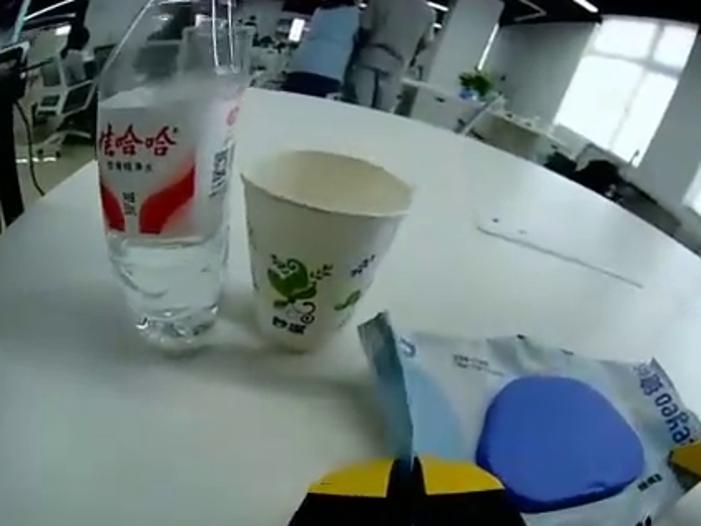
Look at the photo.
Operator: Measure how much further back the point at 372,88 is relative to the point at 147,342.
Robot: 85.7 inches
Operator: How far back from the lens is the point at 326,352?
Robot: 6.9 inches
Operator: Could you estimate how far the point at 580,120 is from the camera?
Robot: 126.9 inches
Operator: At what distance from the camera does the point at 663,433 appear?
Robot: 4.9 inches
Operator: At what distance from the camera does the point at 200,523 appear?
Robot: 3.6 inches
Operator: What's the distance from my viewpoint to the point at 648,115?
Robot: 87.3 inches
